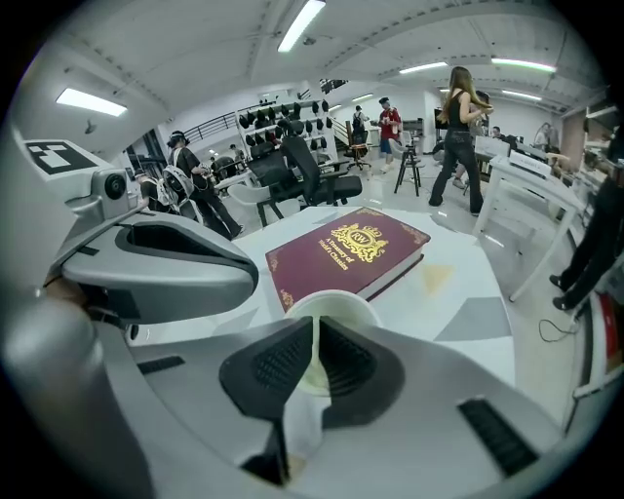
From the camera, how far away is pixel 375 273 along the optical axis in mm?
158

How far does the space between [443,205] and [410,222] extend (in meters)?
1.99

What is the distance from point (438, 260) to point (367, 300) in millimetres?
142

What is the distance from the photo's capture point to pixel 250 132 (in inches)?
87.21

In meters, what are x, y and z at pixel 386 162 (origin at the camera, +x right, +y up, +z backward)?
(1.619, 1.923, -3.004)

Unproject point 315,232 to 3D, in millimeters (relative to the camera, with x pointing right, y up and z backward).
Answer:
(-4, 20, -255)

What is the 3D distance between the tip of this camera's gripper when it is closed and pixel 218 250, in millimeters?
77

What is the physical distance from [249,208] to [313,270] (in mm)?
1049

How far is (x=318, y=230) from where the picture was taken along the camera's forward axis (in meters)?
0.26

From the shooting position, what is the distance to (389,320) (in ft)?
0.52

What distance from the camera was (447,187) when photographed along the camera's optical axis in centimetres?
191.7

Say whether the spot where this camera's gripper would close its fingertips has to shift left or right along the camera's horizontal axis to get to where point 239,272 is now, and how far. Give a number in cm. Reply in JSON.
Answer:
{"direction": "left", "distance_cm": 3.6}

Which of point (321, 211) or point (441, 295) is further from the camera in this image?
point (321, 211)

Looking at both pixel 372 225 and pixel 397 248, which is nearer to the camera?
pixel 397 248

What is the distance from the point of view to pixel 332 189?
121.1 centimetres

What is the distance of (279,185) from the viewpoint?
4.452 ft

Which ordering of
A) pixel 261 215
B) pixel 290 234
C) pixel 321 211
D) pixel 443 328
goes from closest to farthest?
1. pixel 443 328
2. pixel 290 234
3. pixel 321 211
4. pixel 261 215

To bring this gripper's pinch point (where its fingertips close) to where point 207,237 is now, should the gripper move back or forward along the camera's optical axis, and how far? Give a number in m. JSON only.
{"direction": "back", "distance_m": 0.024}

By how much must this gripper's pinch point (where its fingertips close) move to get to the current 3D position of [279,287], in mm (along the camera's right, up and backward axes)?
(-43, -3, -75)

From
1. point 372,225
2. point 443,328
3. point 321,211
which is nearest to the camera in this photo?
point 443,328

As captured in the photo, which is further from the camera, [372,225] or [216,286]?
[372,225]

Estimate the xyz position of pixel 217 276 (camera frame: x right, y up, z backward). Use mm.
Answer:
(-49, -16, -62)

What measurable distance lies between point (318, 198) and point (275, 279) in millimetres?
1333

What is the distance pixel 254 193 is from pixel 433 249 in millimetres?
1429

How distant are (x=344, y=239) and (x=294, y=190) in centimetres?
154.2

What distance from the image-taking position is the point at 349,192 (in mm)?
1262

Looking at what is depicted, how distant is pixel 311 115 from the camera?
2.60 metres
